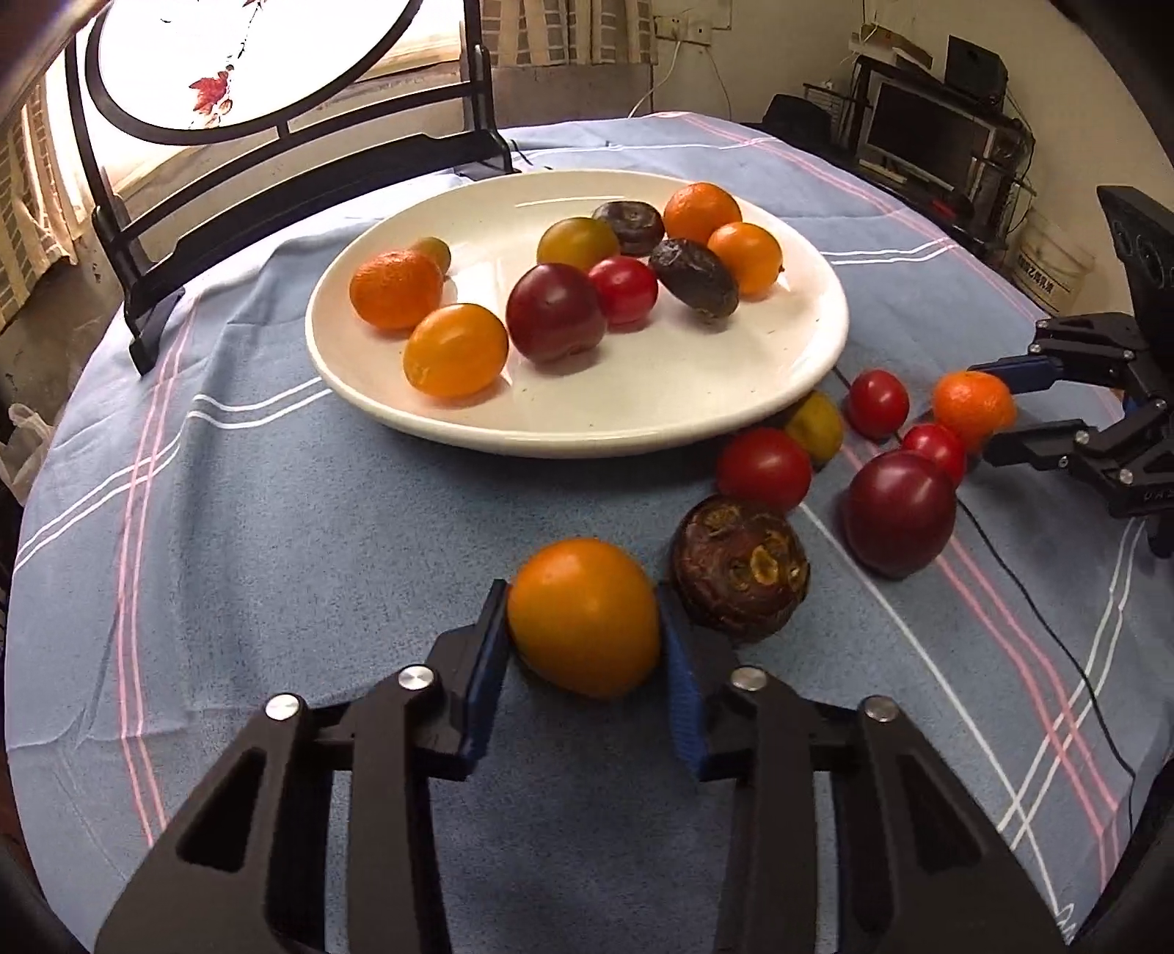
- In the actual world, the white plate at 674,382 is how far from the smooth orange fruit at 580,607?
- 10.6 cm
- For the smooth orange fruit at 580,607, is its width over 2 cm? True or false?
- True
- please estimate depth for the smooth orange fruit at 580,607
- 9.5 cm
